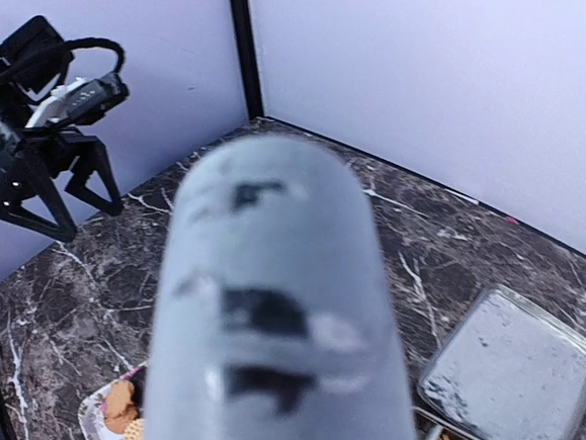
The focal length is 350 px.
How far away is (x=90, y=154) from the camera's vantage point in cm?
31.5

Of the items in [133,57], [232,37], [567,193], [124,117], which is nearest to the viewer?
[567,193]

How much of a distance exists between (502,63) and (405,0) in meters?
0.170

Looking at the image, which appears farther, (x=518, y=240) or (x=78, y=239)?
(x=78, y=239)

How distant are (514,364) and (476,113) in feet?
1.161

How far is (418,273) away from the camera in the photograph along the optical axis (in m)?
0.421

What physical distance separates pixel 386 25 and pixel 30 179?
0.517 meters

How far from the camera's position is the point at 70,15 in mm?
418

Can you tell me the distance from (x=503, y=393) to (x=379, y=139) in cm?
47.5

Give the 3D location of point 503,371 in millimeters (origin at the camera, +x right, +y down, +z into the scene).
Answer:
(231, 167, 307)

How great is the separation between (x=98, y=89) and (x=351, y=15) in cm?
43.8

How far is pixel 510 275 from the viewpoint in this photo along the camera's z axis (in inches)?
15.71

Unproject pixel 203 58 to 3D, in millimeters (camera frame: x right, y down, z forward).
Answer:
(-186, -338, 654)

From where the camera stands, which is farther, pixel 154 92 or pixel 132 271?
pixel 154 92

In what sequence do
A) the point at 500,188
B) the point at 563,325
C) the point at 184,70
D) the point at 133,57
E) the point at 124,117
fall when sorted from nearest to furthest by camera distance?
the point at 563,325 → the point at 500,188 → the point at 133,57 → the point at 124,117 → the point at 184,70

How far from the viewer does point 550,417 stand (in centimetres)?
25.6

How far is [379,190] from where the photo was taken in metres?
0.547

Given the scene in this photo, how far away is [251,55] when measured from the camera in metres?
0.710

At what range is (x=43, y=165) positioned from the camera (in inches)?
8.73

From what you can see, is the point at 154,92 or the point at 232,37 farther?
the point at 232,37

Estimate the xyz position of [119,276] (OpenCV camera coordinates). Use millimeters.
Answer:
(-249, 82, 453)

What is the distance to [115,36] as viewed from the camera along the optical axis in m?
0.498

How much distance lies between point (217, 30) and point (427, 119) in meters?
0.463
